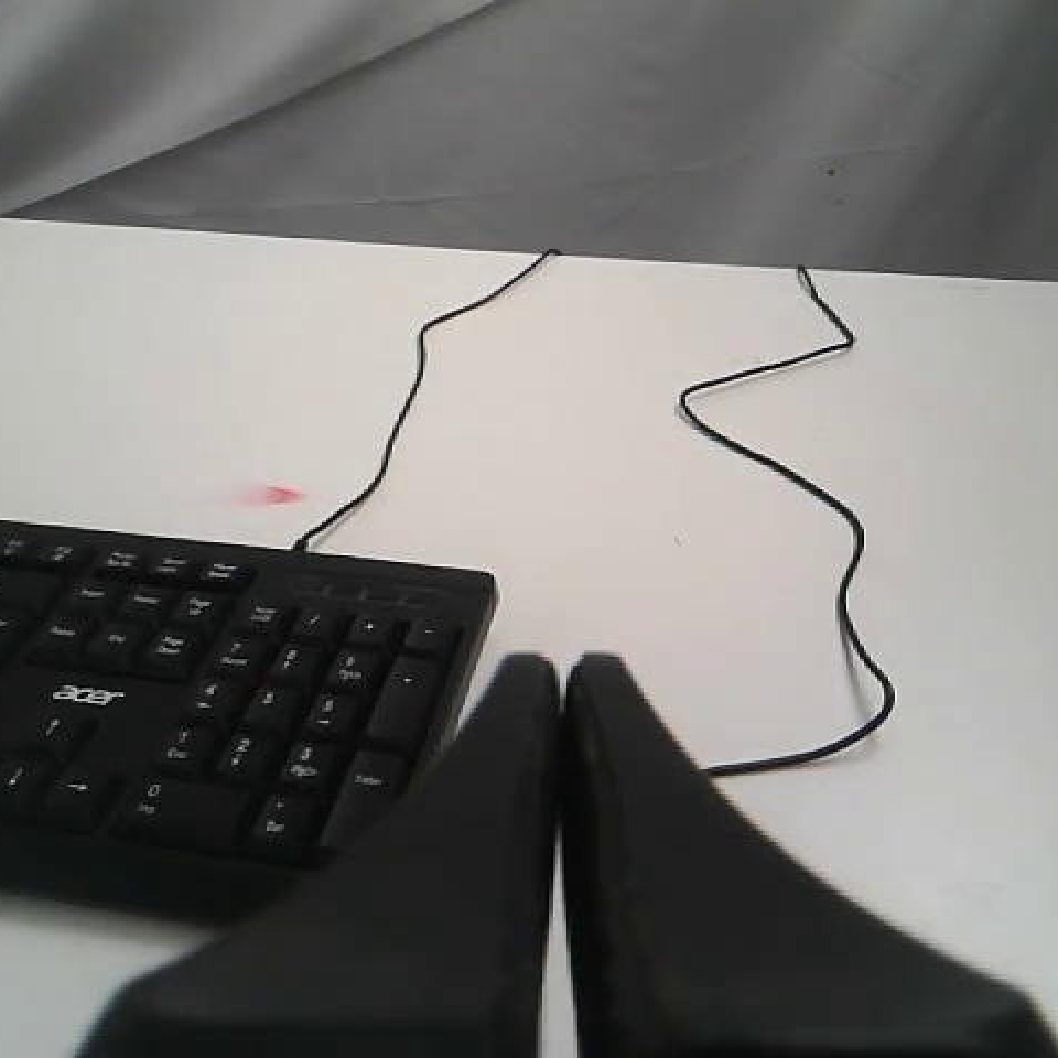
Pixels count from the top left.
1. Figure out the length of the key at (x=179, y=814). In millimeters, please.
33 millimetres
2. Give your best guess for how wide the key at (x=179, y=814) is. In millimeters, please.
18 millimetres
